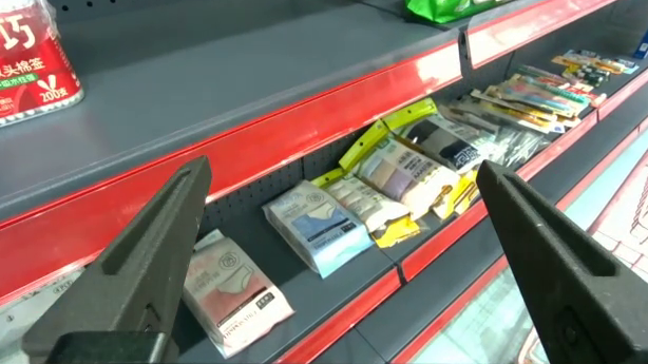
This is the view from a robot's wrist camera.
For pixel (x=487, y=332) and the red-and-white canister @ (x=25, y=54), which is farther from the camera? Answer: pixel (x=487, y=332)
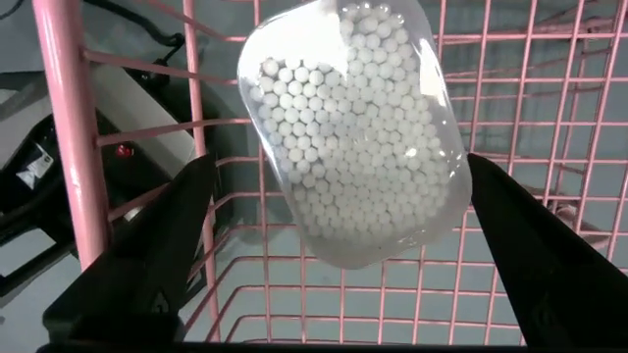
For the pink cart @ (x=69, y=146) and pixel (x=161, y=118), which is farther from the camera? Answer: pixel (x=161, y=118)
